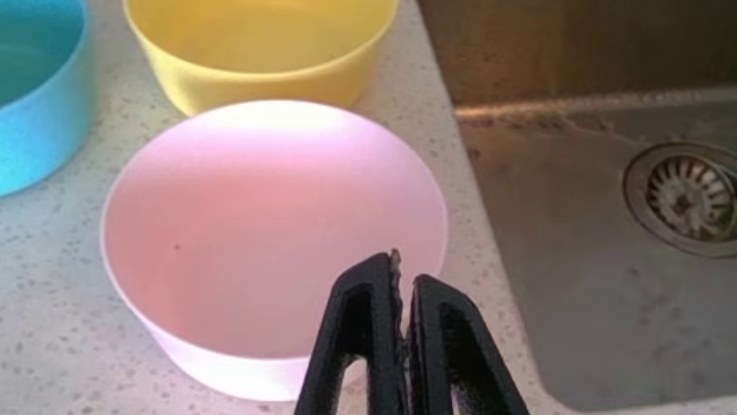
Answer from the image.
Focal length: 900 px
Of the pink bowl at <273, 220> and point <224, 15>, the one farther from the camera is point <224, 15>.
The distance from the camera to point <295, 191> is 370 millimeters.
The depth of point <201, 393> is 324 millimeters.
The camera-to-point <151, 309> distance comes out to 326 millimeters.
